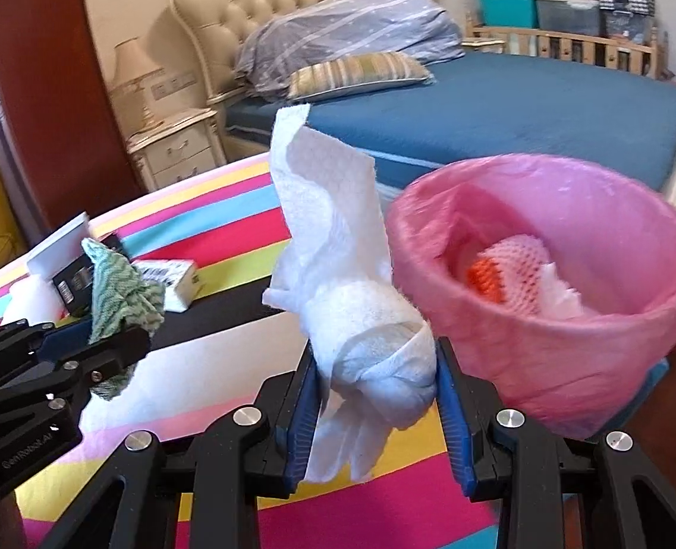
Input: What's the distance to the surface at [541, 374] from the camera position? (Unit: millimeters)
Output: Its depth is about 169 millimeters.
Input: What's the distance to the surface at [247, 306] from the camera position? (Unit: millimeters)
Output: Its depth is about 264 millimeters.
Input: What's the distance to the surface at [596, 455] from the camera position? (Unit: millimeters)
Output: Its depth is about 58 millimeters.
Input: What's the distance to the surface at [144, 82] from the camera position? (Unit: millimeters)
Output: Its depth is about 1584 millimeters.
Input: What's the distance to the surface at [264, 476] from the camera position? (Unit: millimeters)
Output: Its depth is about 65 millimeters.
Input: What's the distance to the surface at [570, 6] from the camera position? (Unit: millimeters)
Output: Its depth is about 1858 millimeters.
